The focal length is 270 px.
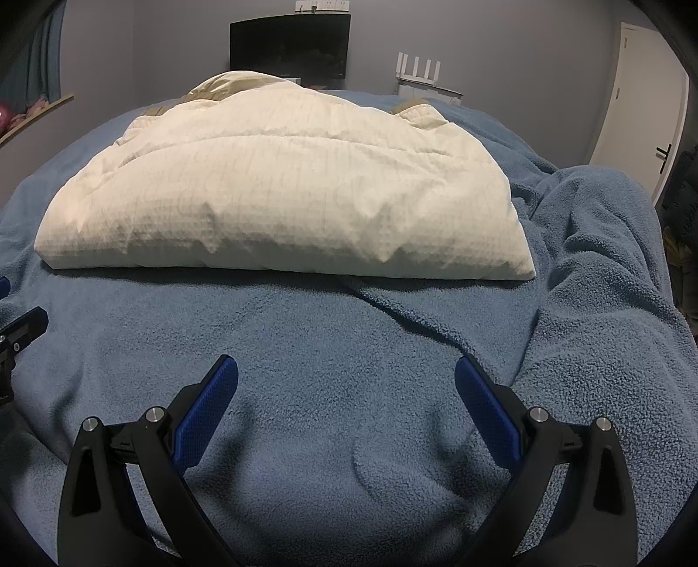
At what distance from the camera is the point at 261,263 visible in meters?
0.172

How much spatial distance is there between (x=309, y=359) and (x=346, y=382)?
0.077 ft

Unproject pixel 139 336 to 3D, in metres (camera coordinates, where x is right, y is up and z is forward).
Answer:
(-0.138, -0.033, 0.138)

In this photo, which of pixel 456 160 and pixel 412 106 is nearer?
pixel 456 160

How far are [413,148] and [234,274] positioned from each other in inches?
7.20

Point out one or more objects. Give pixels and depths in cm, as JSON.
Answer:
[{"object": "jacket", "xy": [288, 192], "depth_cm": 16.3}]

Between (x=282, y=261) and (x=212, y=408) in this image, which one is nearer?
(x=212, y=408)

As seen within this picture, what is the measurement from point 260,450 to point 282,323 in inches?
3.00

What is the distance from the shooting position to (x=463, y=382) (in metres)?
0.099

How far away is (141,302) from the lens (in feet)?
0.528

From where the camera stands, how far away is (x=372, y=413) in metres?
0.125

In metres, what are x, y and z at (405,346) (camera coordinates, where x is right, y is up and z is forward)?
(0.034, -0.035, 0.152)

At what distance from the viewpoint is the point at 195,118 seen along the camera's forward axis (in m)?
0.201

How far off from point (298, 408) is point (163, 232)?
146 mm

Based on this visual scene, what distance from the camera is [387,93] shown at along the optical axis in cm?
131.0

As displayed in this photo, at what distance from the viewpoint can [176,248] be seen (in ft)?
0.527

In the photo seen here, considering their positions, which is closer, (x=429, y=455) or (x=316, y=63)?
(x=429, y=455)

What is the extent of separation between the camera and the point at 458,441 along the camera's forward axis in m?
0.116
